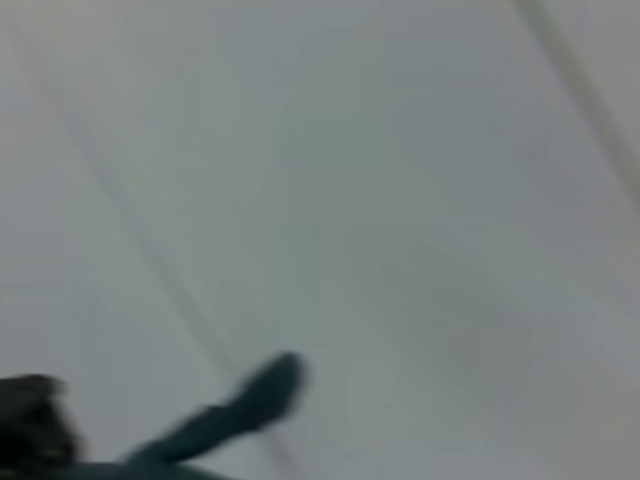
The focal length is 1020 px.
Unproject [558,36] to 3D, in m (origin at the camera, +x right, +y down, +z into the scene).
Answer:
(0.108, -0.092, 0.479)

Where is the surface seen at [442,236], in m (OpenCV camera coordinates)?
(0.066, -0.002, 0.559)

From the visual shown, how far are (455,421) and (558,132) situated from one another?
0.645ft

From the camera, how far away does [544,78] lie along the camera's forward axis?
0.489m

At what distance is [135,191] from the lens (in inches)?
28.07

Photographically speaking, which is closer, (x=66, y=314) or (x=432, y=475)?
(x=432, y=475)

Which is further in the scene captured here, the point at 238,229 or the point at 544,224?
the point at 238,229

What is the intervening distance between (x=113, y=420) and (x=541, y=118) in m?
0.496

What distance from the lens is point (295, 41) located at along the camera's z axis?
0.571 metres

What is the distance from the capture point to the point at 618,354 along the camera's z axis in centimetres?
52.2

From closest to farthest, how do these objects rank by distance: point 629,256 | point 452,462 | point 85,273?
1. point 629,256
2. point 452,462
3. point 85,273

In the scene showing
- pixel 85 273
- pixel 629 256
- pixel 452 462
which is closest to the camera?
pixel 629 256

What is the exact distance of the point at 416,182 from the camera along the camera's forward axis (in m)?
0.555

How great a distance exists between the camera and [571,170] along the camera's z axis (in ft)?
1.638

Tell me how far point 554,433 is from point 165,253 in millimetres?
300

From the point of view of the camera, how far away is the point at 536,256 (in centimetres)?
52.9

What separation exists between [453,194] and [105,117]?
277mm

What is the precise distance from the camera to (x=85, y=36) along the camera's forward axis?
686mm

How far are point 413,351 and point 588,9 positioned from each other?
22.6cm

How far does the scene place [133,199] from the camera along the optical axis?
0.718 meters

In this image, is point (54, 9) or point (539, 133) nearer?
point (539, 133)

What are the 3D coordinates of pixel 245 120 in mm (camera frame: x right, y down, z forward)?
(-45, -72, 618)

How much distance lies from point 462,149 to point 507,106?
0.115 feet
